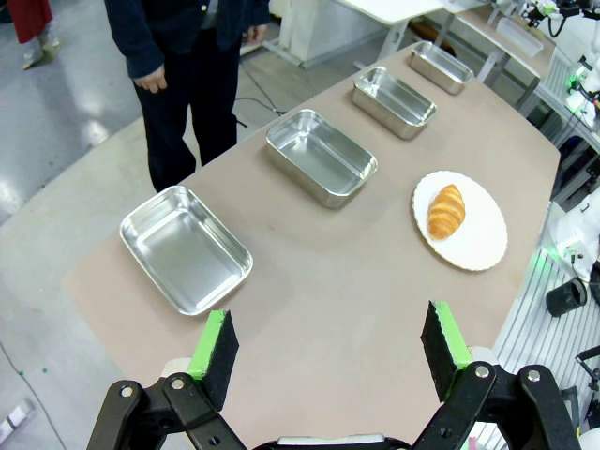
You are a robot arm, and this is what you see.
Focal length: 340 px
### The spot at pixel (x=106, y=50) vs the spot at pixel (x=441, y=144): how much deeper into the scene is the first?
129.2 centimeters

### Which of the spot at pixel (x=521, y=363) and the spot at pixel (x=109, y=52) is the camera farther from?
the spot at pixel (x=109, y=52)

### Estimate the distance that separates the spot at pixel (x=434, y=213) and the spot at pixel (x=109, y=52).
254.0 centimeters

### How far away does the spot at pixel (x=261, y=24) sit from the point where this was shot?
85.1 centimeters

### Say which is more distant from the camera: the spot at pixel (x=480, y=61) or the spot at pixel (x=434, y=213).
the spot at pixel (x=480, y=61)

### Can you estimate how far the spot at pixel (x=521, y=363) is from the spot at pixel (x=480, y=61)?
327.7 centimeters

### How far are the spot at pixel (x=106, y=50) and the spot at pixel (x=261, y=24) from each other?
194.0 centimeters

